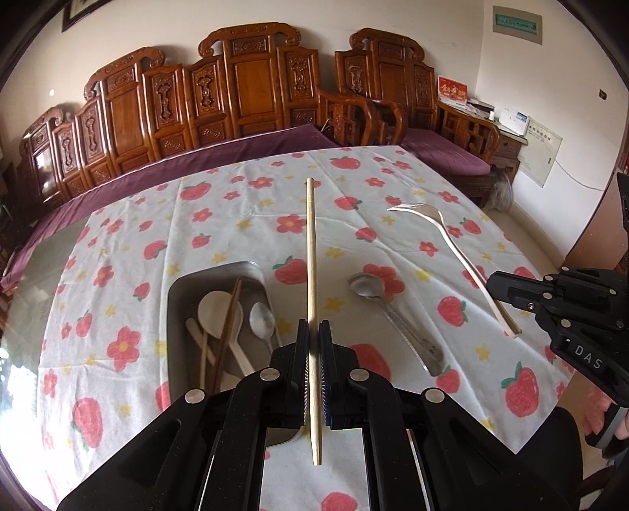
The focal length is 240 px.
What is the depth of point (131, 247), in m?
0.380
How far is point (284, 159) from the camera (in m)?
0.596
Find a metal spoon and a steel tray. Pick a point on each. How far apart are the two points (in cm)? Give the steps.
Metal spoon: at (262, 320), depth ≈ 27.4 cm
Steel tray: at (177, 291), depth ≈ 26.1 cm
Offset across the image ≈ 11.2 cm
Depth offset = 27.4 - 26.1 = 1.3 cm
Straight-line distance = √(offset across the image² + depth offset²) = √(11.2² + 1.3²) = 11.3 cm
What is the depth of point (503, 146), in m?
1.023
